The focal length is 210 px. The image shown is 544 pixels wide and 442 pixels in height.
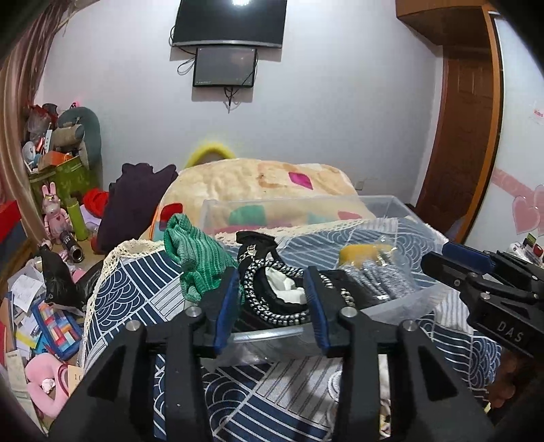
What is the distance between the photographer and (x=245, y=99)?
124.7cm

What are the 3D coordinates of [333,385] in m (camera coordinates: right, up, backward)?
(0.051, -0.139, -0.130)

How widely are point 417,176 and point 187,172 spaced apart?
2312mm

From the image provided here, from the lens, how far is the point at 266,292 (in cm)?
13.4

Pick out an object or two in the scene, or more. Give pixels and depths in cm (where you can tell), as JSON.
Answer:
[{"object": "dark garment", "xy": [136, 200], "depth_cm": 53.9}, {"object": "cream blanket", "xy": [255, 183], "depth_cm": 66.3}, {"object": "clear bin", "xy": [401, 308]}]

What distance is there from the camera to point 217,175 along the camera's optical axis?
0.671m

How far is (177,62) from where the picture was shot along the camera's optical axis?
0.995 metres

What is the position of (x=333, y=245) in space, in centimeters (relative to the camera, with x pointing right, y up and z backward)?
(8.5, -3.5, -28.5)

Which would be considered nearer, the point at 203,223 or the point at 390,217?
the point at 203,223

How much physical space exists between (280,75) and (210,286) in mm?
1505

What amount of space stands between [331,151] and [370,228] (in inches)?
56.25

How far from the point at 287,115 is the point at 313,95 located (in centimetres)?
25.9

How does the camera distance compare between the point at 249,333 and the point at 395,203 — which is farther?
the point at 395,203

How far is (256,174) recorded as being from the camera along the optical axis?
70.1 centimetres

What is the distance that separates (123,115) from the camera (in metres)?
1.070

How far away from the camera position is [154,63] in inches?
37.28

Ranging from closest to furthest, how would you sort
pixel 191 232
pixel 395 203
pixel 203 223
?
pixel 191 232
pixel 203 223
pixel 395 203

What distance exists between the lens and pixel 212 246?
0.137 m
